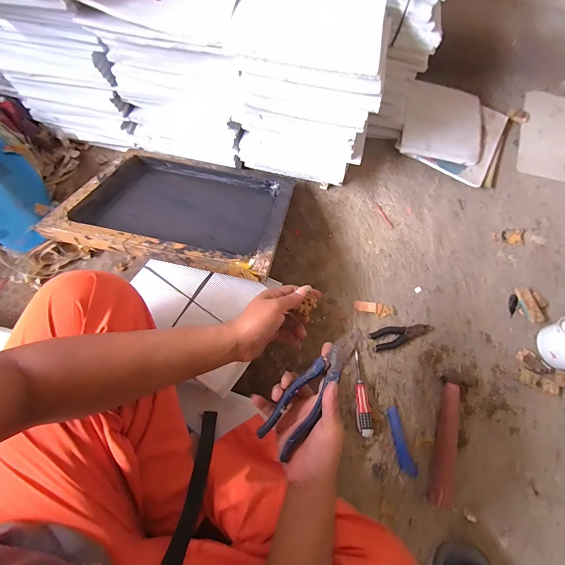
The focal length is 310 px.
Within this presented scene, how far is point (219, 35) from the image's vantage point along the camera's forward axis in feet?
1.81

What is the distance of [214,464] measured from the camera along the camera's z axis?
515mm

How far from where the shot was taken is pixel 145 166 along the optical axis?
0.78 m

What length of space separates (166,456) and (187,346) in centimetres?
20.3

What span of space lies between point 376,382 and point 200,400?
0.38 metres

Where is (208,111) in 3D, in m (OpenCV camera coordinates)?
(-0.168, -0.390, 0.708)

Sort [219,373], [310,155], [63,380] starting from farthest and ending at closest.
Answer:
[310,155] → [219,373] → [63,380]

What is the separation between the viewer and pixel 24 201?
674 mm

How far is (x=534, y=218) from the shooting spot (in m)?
0.81

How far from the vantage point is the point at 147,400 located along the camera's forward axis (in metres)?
0.43

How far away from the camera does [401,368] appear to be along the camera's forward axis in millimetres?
702

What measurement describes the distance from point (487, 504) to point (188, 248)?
770 mm

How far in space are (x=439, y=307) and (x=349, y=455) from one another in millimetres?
396

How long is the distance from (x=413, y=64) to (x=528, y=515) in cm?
95.3

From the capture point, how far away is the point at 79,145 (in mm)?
809

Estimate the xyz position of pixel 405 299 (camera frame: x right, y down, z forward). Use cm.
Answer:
(29.8, 4.1, 75.3)

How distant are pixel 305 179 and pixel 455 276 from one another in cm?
44.6

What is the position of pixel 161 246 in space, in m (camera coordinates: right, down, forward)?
(-0.226, -0.068, 0.581)

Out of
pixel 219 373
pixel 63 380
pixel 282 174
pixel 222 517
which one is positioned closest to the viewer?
pixel 63 380

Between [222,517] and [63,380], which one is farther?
[222,517]

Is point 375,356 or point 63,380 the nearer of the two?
point 63,380

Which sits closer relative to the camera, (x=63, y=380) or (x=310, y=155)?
(x=63, y=380)

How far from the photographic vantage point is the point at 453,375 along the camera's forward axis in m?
0.67
